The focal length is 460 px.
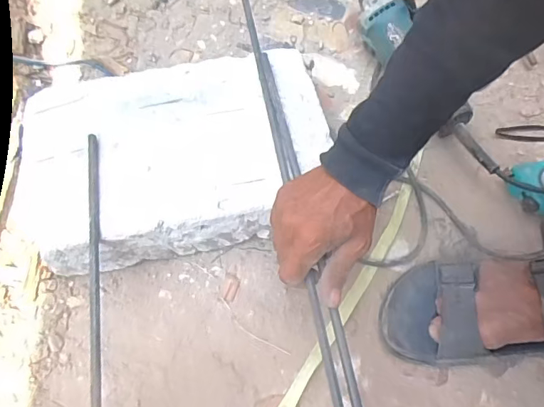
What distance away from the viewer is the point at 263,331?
49.4 cm

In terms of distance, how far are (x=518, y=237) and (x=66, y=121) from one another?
52.9cm

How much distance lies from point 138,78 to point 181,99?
6.1cm

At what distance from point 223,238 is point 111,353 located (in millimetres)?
171

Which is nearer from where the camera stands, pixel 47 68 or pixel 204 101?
pixel 204 101

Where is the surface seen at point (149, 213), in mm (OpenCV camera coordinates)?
(-121, 9, 450)

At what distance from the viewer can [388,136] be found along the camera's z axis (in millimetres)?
372

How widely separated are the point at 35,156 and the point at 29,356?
212mm

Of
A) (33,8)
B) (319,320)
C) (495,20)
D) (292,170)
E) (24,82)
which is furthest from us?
(33,8)

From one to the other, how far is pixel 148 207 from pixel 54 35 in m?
0.42

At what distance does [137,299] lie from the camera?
20.36 inches

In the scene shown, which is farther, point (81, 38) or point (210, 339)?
point (81, 38)

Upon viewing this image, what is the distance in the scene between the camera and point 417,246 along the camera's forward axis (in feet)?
1.73

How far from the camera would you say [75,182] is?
469 mm

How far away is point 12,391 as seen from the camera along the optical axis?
45.8 centimetres

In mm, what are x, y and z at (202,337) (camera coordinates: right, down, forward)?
(-75, 144, 493)

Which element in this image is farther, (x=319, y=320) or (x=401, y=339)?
(x=401, y=339)

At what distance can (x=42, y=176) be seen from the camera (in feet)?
1.59

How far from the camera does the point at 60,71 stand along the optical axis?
0.66m

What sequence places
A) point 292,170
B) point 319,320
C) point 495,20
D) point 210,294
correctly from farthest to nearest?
point 210,294, point 292,170, point 319,320, point 495,20

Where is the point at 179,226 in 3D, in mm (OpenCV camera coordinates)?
(-92, 23, 456)

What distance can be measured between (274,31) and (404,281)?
419mm

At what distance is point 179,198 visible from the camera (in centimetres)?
45.9
